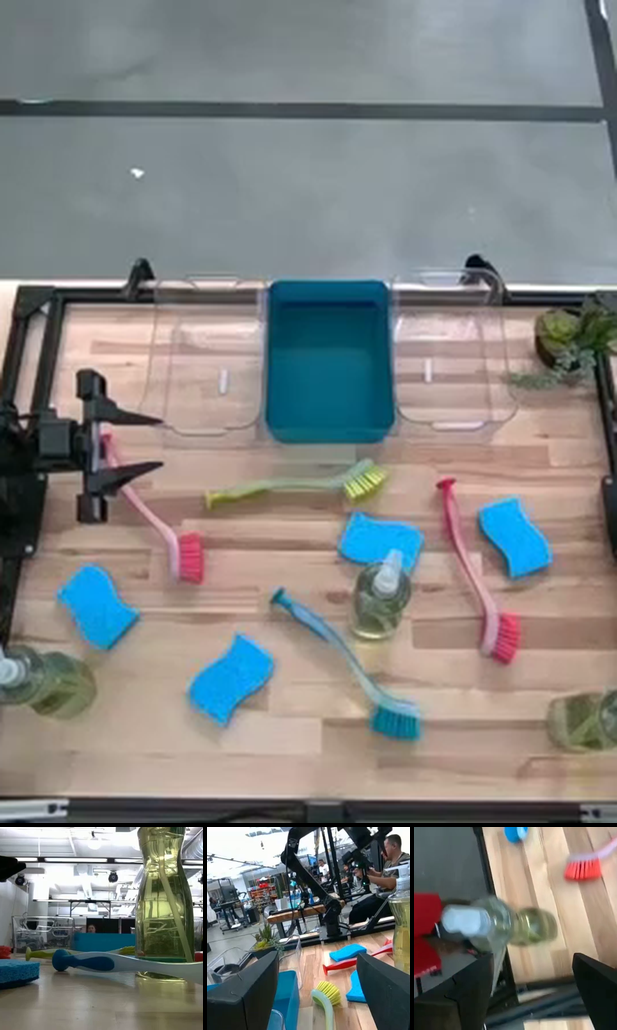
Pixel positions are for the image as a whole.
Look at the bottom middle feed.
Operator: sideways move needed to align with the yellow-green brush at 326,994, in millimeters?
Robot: It comes to 36 mm to the right.
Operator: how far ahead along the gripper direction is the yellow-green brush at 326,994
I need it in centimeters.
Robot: The yellow-green brush at 326,994: 22.4 cm.
